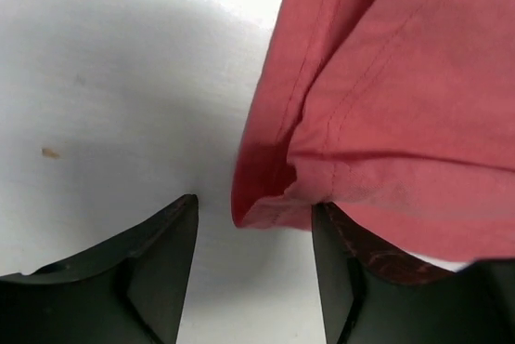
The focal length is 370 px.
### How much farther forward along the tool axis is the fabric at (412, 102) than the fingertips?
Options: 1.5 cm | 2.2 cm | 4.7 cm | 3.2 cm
3.2 cm

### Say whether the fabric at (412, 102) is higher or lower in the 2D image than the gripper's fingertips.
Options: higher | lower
higher

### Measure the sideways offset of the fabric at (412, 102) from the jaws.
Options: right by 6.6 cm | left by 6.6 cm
right by 6.6 cm

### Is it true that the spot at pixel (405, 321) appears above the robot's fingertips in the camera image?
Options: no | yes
no

